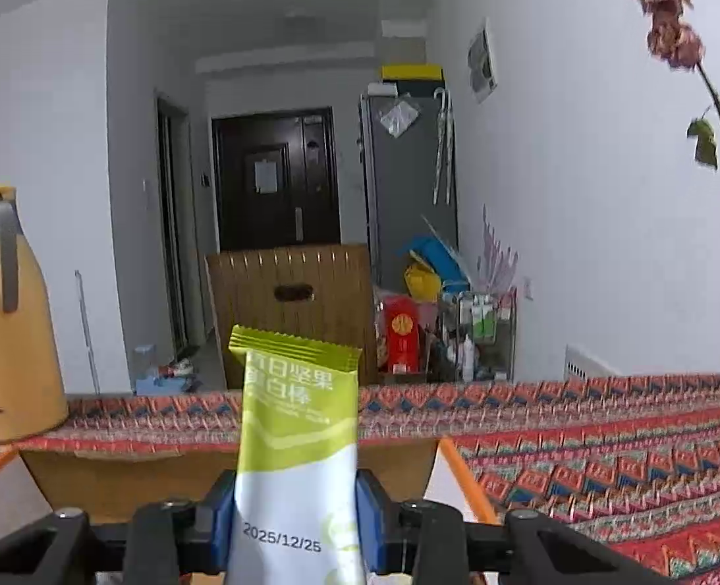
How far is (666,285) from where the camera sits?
0.938 meters

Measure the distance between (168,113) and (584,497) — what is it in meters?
3.945

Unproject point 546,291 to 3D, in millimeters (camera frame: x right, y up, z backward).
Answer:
(666, 20, -1667)

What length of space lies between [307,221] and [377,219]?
1898 mm

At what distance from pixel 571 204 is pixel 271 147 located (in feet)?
12.335

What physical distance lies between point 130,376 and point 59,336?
0.521m

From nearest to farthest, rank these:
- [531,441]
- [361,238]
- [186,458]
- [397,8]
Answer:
[186,458]
[531,441]
[397,8]
[361,238]

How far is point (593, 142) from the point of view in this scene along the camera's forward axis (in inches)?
48.24

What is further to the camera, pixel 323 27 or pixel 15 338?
pixel 323 27

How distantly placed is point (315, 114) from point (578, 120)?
370.5 centimetres

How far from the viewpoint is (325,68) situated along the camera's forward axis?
14.682 feet

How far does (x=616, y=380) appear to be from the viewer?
60.6cm

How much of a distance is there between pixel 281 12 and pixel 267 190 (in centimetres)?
182.3

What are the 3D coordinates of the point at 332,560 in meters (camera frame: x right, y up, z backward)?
(-0.005, -0.059, -0.097)

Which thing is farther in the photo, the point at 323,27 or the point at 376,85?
the point at 323,27

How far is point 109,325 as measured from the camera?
8.412ft

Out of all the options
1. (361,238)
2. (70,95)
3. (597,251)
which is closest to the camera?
(597,251)

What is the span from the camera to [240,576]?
0.289 feet

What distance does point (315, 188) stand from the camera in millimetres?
4738

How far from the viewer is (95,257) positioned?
250.6cm

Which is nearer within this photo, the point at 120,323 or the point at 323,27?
the point at 120,323

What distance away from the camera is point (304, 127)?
4.642m

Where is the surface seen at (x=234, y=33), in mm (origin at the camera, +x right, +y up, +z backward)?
(-994, 2298, -3752)
